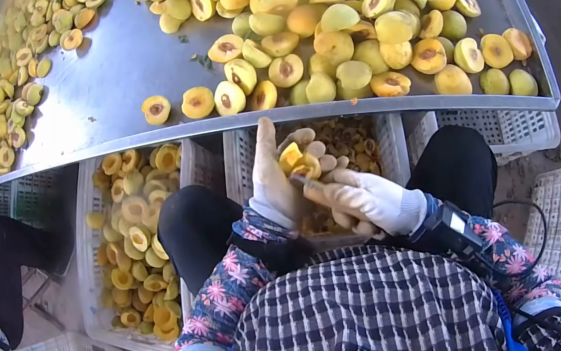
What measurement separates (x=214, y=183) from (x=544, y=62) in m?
0.784

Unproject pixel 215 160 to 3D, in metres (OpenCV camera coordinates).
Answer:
(-0.165, -0.039, 0.769)

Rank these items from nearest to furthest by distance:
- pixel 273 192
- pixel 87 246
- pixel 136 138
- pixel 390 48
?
pixel 273 192 → pixel 390 48 → pixel 136 138 → pixel 87 246

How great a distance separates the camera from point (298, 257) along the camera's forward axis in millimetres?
400

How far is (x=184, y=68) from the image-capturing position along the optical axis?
53.5 cm

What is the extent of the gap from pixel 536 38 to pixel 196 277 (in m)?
0.734

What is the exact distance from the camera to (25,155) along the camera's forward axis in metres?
0.647

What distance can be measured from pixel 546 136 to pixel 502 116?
9.51 inches

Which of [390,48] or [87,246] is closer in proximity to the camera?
[390,48]

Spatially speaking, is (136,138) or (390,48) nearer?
(390,48)

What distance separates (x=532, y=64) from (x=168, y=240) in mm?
715

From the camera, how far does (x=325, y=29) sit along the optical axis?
1.395ft

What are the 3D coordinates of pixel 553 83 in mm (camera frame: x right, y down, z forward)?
(466, -176, 355)

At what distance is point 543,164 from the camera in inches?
27.48

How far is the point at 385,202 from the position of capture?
33.2cm

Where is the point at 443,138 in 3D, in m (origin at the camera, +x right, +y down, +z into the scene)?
(0.273, -0.067, 0.463)

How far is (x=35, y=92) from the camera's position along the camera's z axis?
0.637 meters

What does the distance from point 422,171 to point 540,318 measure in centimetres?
30.7

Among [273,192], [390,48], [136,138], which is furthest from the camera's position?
[136,138]

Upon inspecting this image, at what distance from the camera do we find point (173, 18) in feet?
1.731

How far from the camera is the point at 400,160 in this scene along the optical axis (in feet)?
1.861

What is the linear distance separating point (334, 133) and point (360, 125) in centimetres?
9.6
